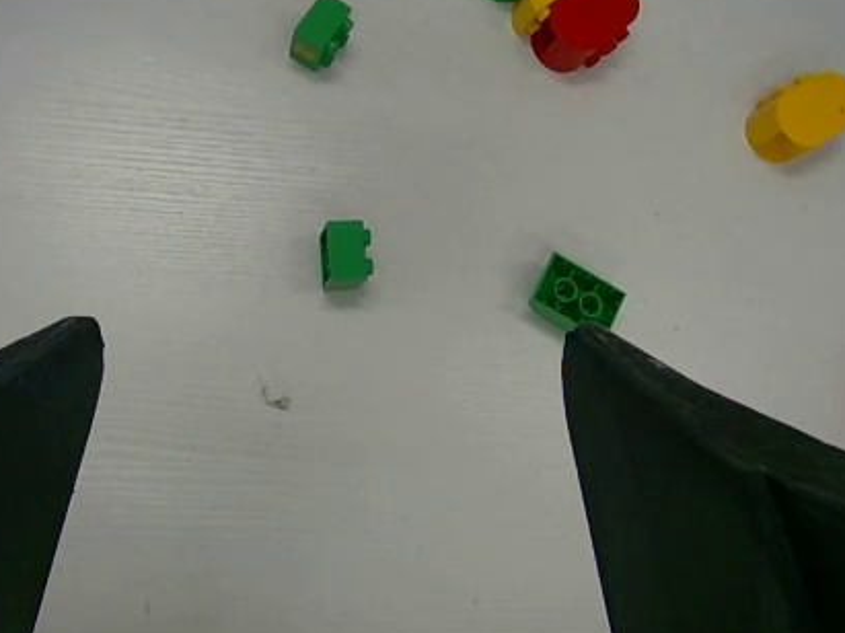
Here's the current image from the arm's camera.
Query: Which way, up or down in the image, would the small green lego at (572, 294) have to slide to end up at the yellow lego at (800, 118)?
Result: up
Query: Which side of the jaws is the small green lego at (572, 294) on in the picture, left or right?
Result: right
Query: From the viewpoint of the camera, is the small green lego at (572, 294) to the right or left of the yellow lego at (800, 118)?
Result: left
